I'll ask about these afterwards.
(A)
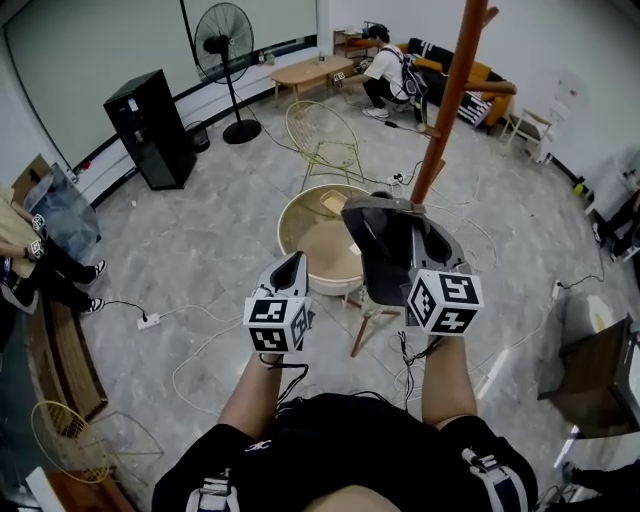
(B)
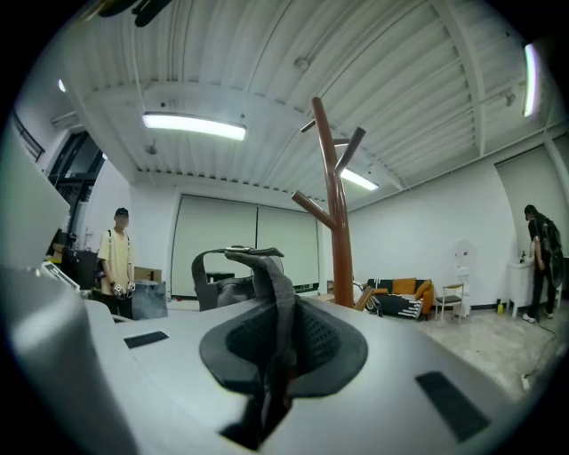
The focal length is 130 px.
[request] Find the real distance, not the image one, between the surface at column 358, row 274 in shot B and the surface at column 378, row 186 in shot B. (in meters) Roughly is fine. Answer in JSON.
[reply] {"value_m": 3.0}
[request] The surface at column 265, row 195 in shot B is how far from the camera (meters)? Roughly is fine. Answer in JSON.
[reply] {"value_m": 3.8}
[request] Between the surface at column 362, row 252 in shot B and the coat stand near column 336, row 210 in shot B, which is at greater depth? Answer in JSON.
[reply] {"value": "surface at column 362, row 252 in shot B"}
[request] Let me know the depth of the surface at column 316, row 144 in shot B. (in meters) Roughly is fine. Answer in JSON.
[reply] {"value_m": 2.2}
